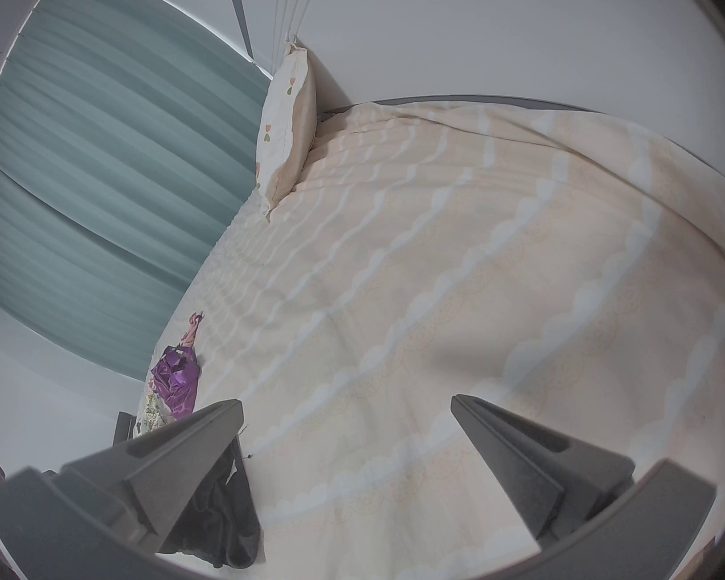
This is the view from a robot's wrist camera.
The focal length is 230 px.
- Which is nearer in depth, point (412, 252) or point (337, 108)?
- point (412, 252)
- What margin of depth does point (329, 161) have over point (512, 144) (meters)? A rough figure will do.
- 0.30 m
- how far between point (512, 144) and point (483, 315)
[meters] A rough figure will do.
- 0.16 m
